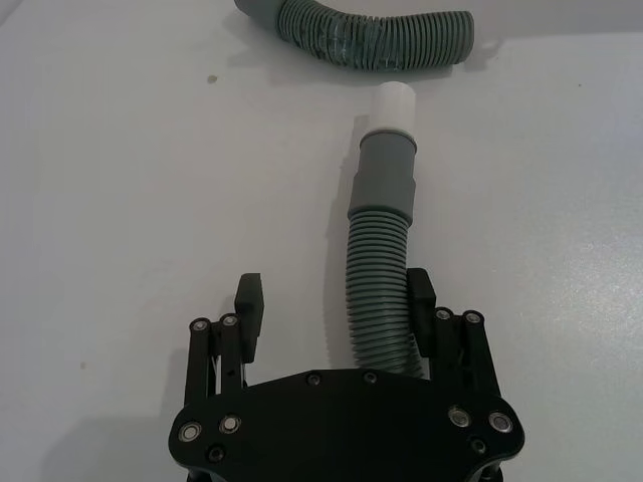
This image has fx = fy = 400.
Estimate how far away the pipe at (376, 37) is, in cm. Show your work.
Physical size: about 12.1 cm
Edges: (271, 30), (473, 45)
Apparent size = sqrt((473 - 271)^2 + (45 - 30)^2) = 203 px
Depth = focal length * physical size / apparent size = 400 * 12.1 / 203 = 23.8 cm
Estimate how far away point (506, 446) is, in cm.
9.7
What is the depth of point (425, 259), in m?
0.195
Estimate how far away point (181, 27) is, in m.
0.260
